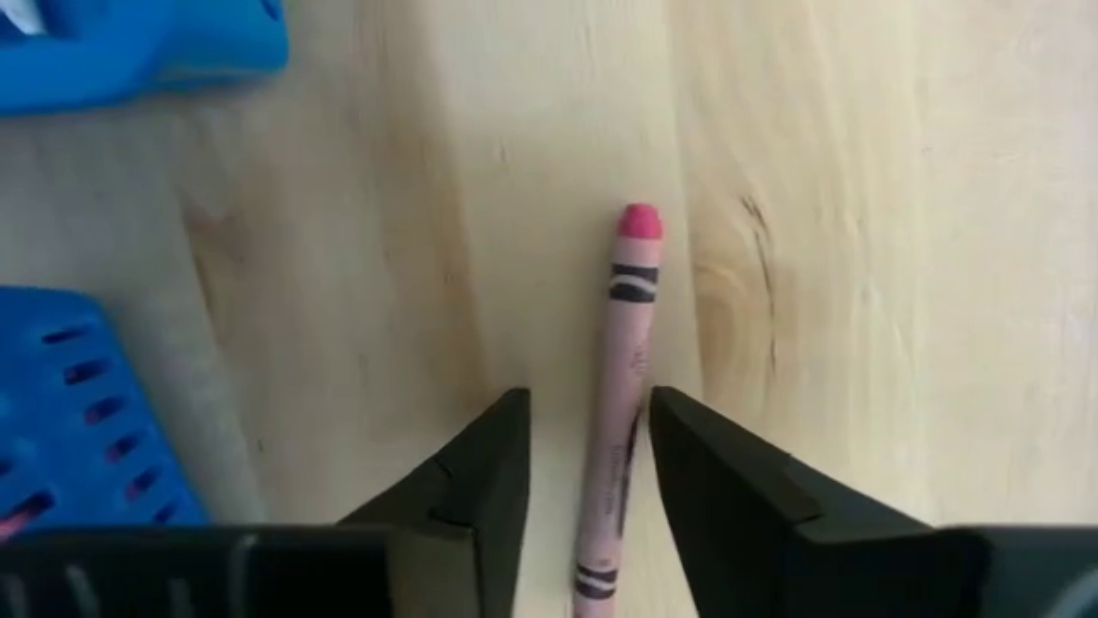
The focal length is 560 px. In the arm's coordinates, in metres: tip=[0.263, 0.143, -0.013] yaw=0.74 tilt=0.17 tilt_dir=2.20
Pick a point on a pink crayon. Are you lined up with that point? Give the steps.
Pink crayon: at (613, 412)
Where the gripper would land: (598, 406)
Error right in the picture ≈ 0.002 m
Error up in the picture ≈ 0.001 m
Picture right, in the arm's axes = (cos(yaw), sin(yaw)) = (cos(0.74), sin(0.74)) = (0.738, 0.674)
Picture up, in the arm's axes = (-sin(yaw), cos(yaw)) = (-0.674, 0.738)
Move = error right × picture right + error up × picture up = 0.002 × (0.738, 0.674) + 0.001 × (-0.674, 0.738) = (0.001, 0.002) m
New position = tip + move = (0.263, 0.143) + (0.001, 0.002) = (0.264, 0.145) m
Distance to move = √(0.001² + 0.002²) = 0.002 m
Lined up (within 0.02 m)? 0.002 < 0.02, so yes
